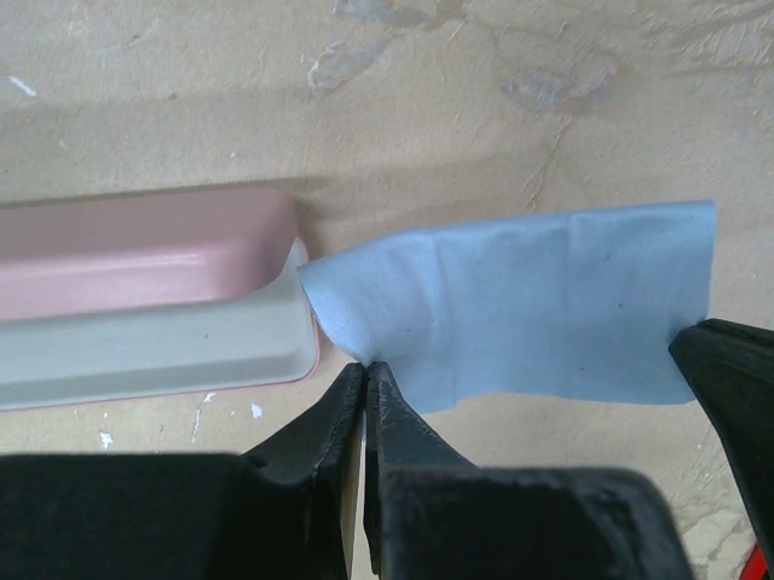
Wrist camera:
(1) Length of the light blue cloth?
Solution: Estimated 12 cm.
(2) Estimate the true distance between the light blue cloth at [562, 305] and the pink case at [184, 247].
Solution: Roughly 12 cm.
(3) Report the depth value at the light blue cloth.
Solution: Depth: 15 cm.
